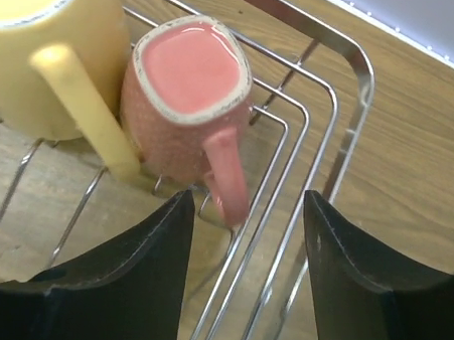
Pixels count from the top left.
In standard image pixel coordinates, would the check x(the pink mug at 185,108) > x(the yellow mug at 33,32) pass?

yes

In the camera image, which one lacks the other on its left side: the yellow mug at 33,32 or the pink mug at 185,108?

the yellow mug

Were the photo printed and hung upside down on a wall, which of the yellow mug at 33,32 or the pink mug at 185,108 would be seen nearer the floor?

the yellow mug

Moving your eyes upward from the bottom of the picture, which do you hit first: the pink mug at 185,108 or the yellow mug at 33,32?

the pink mug

